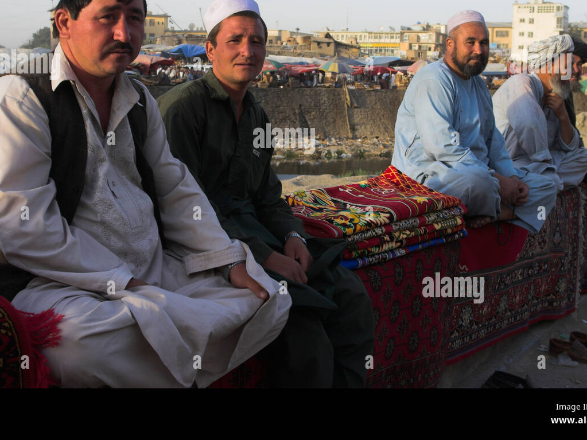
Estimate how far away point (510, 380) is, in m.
3.54
